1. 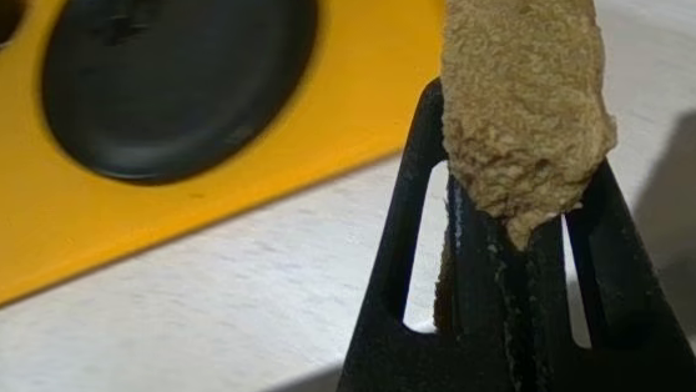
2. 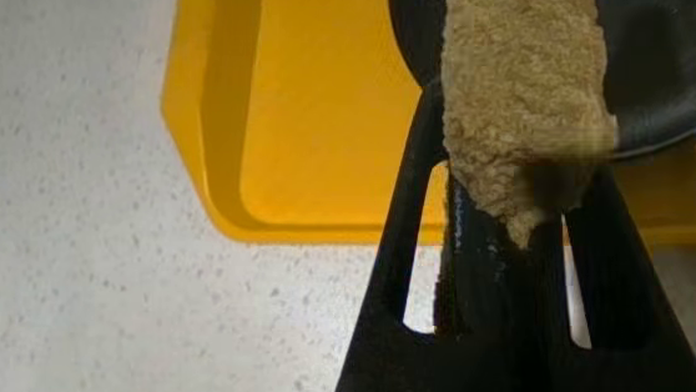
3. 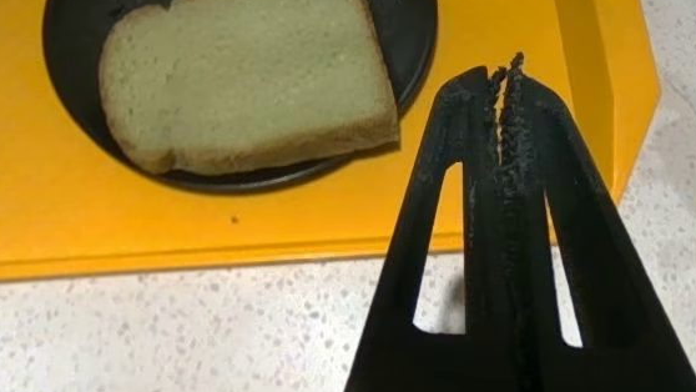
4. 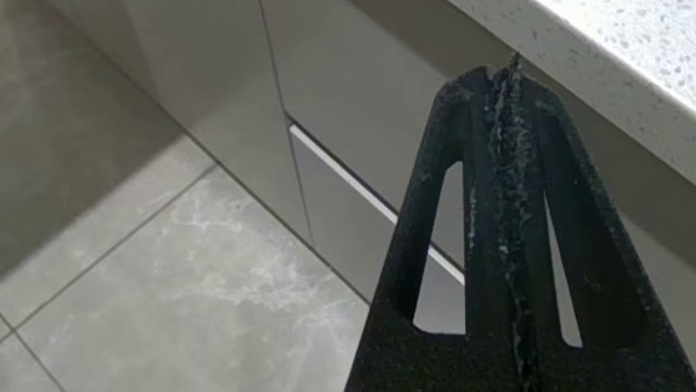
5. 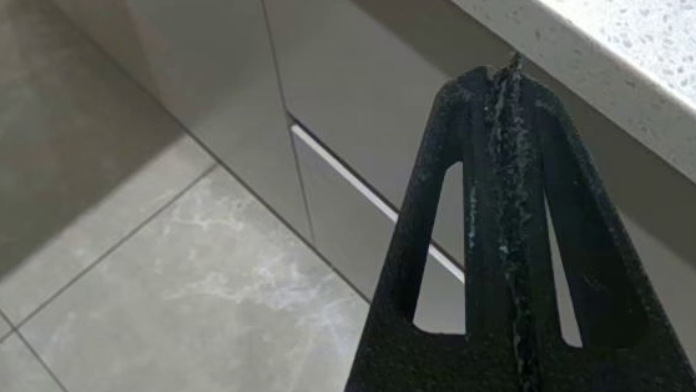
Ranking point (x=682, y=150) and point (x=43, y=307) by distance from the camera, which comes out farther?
point (x=43, y=307)
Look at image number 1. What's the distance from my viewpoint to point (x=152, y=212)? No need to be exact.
510 millimetres
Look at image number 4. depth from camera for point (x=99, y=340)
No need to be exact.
1135 millimetres
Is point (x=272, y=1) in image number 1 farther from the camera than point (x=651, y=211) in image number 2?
yes
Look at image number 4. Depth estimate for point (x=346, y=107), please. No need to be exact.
623 millimetres
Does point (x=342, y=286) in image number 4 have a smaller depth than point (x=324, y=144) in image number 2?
no
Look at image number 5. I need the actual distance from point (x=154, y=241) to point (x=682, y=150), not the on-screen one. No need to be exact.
973 millimetres
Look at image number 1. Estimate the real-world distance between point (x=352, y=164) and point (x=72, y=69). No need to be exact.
222 millimetres
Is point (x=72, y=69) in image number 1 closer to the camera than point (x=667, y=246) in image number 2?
no
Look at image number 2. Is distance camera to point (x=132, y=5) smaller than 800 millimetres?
yes
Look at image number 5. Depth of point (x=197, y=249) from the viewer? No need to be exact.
1185 millimetres
